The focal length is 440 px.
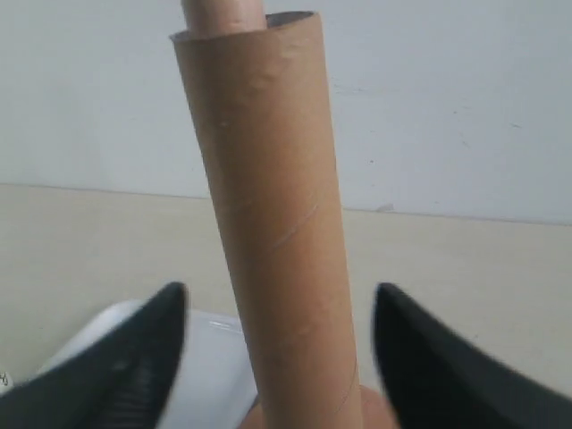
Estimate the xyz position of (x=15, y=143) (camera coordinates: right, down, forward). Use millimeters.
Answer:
(-466, -90, 770)

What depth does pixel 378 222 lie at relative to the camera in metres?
0.531

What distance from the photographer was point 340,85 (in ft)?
1.579

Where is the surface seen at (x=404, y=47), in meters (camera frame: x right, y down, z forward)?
(0.118, -0.145, 0.436)

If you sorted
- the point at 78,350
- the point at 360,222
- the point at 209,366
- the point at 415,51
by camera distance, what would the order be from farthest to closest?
the point at 360,222 → the point at 415,51 → the point at 209,366 → the point at 78,350

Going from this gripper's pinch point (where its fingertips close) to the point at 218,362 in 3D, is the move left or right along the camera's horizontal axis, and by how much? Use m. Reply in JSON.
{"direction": "left", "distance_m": 0.055}

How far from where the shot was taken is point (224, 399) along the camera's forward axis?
1.106 ft

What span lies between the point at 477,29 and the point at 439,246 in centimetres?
21.6

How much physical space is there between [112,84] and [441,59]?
1.424 feet

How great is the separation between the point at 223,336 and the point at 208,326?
0.072ft

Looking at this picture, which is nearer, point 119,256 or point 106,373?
point 106,373

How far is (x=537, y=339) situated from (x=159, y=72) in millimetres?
504

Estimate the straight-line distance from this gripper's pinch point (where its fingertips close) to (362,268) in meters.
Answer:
0.351

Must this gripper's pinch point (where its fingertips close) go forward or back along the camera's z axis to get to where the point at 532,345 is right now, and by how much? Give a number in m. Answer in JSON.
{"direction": "forward", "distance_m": 0.217}

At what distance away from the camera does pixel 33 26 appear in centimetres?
61.7

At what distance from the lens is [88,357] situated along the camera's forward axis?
9.1cm

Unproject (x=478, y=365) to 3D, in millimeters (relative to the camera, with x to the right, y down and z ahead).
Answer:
(39, 35, 90)

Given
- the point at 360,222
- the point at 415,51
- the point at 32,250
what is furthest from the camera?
the point at 32,250

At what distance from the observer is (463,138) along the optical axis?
1.509 feet

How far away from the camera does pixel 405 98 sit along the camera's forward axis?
46.2 centimetres

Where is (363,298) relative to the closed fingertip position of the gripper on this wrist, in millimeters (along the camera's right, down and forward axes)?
(75, 65, 299)

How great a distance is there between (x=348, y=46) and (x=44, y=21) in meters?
0.428

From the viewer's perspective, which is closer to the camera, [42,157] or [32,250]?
[32,250]

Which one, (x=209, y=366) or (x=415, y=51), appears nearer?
(x=209, y=366)

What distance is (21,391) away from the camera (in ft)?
0.222

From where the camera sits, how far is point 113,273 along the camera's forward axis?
52.9 cm

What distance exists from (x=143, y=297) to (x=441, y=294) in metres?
0.421
